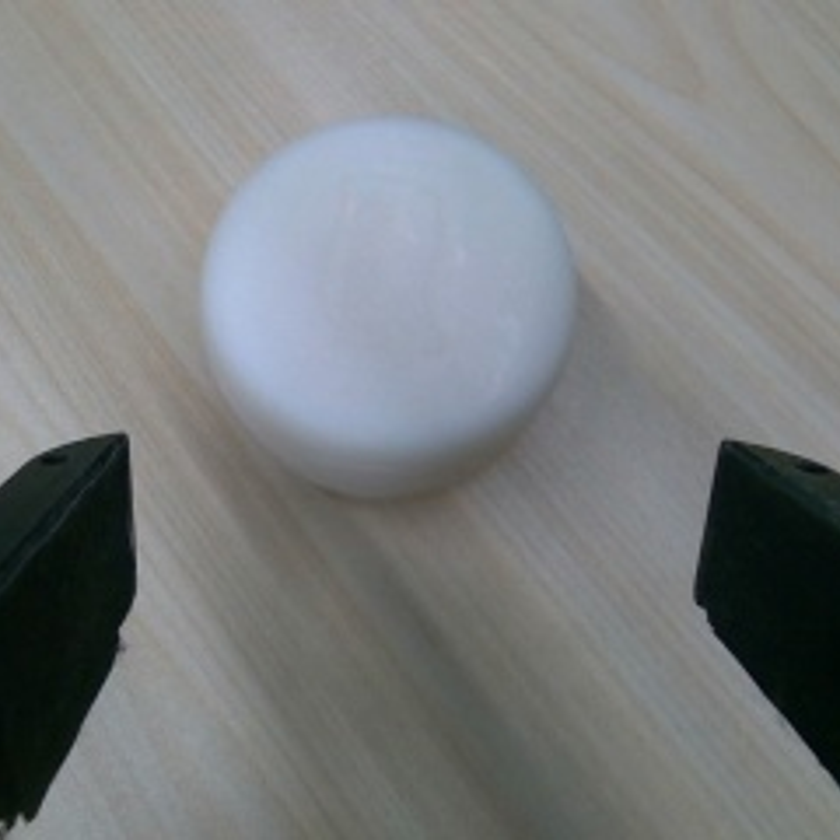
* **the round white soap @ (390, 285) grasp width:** 6.5 centimeters
